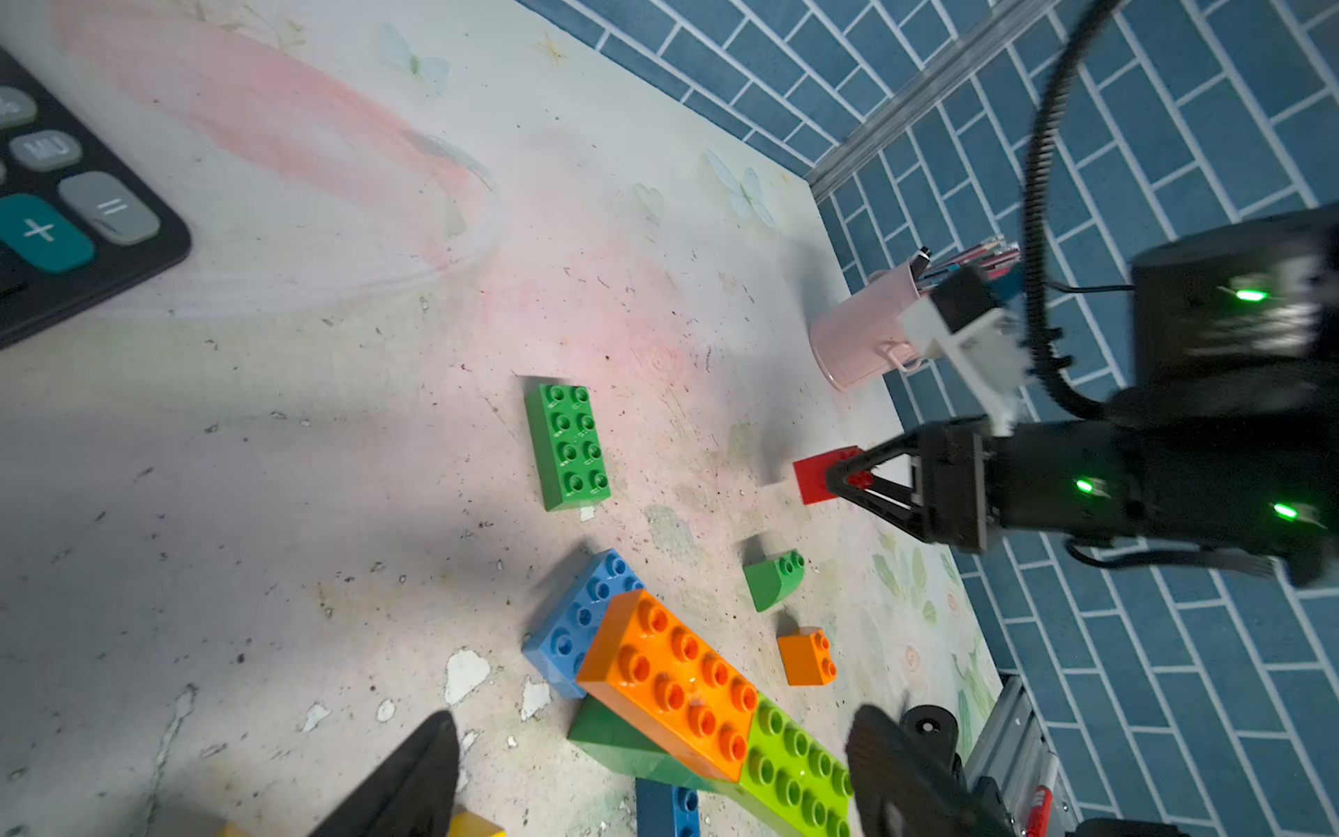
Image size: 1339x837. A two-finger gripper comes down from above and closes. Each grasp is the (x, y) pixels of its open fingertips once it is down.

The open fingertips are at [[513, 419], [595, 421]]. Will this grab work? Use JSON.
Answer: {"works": true}

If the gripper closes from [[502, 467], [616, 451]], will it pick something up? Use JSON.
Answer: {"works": true}

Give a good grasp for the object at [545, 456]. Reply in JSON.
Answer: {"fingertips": [[547, 379], [576, 528]]}

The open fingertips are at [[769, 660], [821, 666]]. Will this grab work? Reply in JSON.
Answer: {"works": true}

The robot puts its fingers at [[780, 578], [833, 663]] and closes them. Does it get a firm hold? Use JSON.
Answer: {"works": false, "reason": "misses"}

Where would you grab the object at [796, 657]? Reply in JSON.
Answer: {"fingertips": [[766, 613], [822, 704]]}

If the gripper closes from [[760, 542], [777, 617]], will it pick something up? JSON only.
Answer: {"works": true}

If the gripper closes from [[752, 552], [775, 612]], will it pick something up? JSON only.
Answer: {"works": true}

